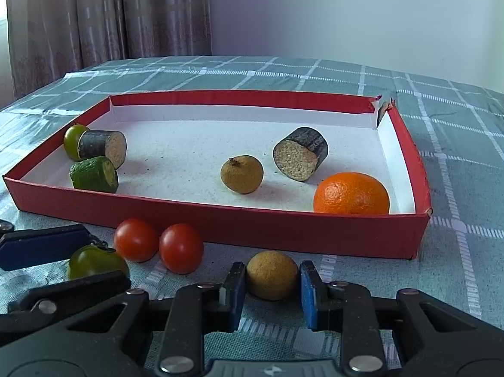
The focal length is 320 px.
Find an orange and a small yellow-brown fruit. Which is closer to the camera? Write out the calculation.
Orange: at (343, 193), depth: about 17.6 cm
Small yellow-brown fruit: at (271, 272), depth: about 13.6 cm
Depths: 13.6 < 17.6
Answer: small yellow-brown fruit
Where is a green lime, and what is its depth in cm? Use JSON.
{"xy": [71, 139], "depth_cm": 26.3}
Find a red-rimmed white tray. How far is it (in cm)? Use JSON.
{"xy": [181, 137], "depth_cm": 31.1}
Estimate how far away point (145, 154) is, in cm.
28.5
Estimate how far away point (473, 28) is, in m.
0.775
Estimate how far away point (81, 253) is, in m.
0.140
